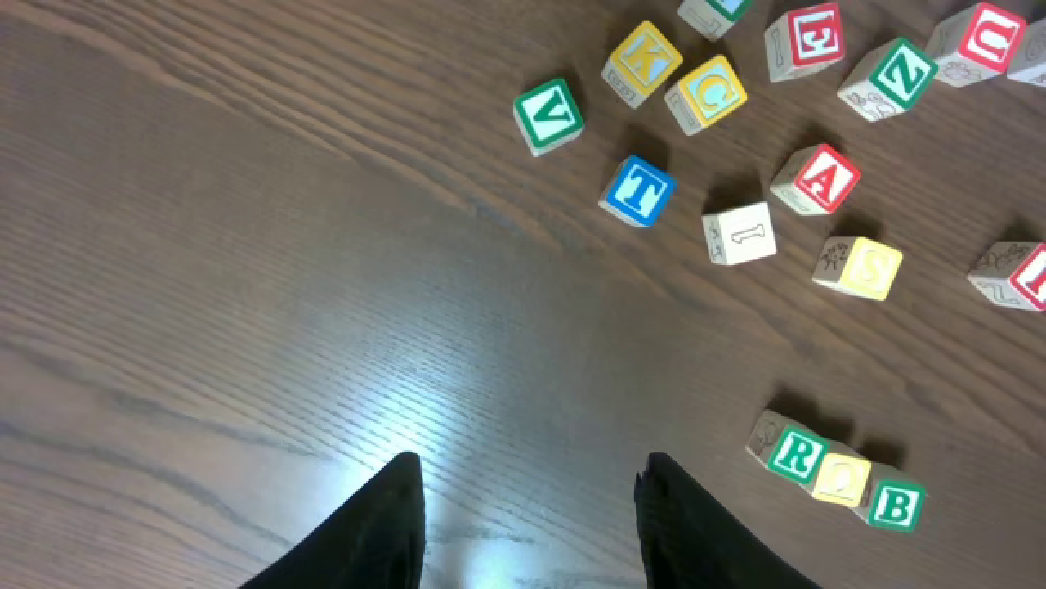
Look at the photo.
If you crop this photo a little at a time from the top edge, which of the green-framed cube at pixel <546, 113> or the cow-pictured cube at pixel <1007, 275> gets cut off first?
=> The green-framed cube
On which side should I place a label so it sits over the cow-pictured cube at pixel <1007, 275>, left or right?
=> Right
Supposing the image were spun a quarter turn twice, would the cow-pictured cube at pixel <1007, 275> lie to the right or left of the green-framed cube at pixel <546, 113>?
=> Left
